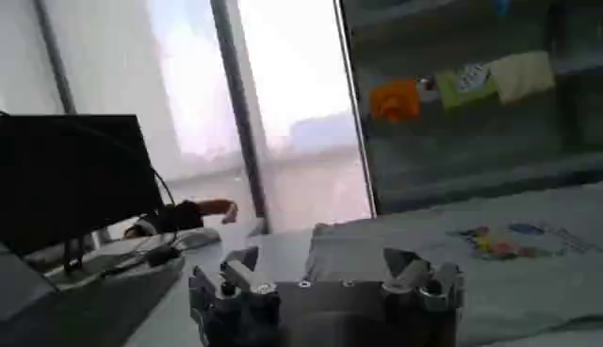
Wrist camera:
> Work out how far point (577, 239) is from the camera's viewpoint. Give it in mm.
Point (577, 239) sits about 432 millimeters away.
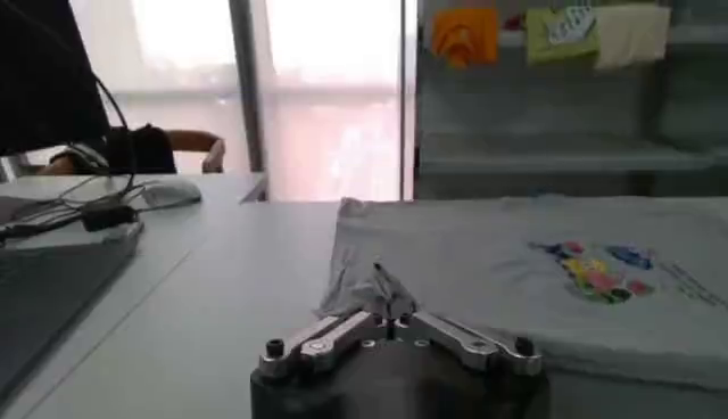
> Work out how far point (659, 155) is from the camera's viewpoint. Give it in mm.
Point (659, 155) sits about 1177 millimeters away.
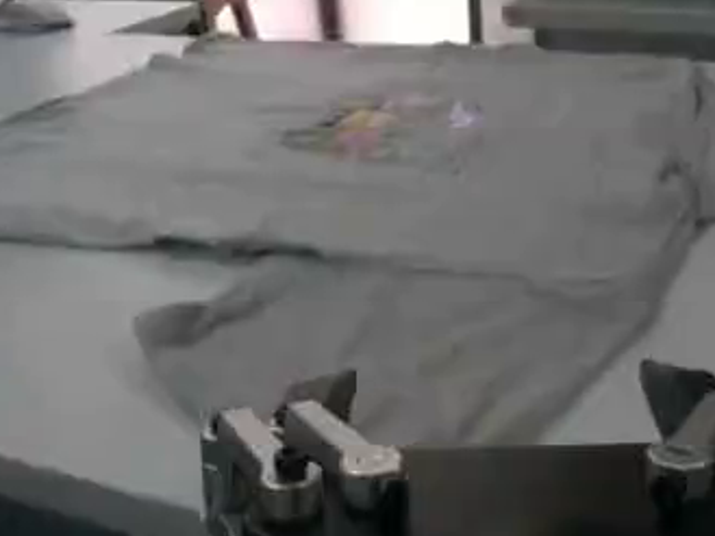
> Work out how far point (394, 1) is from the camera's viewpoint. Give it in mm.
Point (394, 1) sits about 1959 millimeters away.
